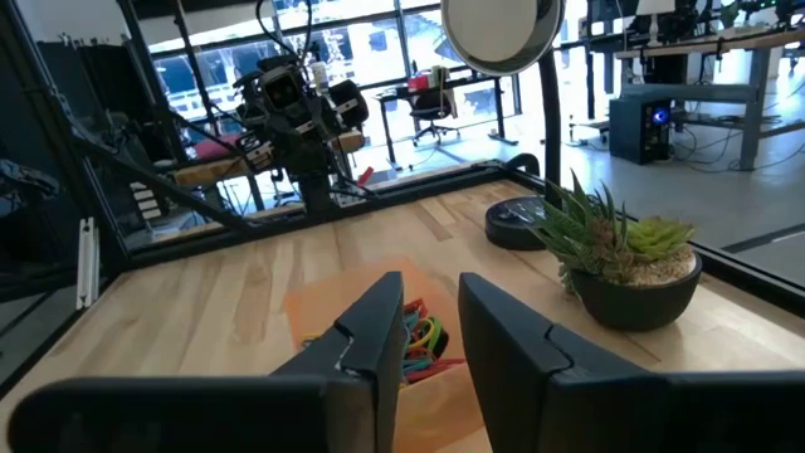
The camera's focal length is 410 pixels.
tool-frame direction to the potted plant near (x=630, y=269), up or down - Down
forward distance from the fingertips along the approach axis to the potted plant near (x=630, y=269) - 7.9 in
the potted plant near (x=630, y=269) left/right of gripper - Right
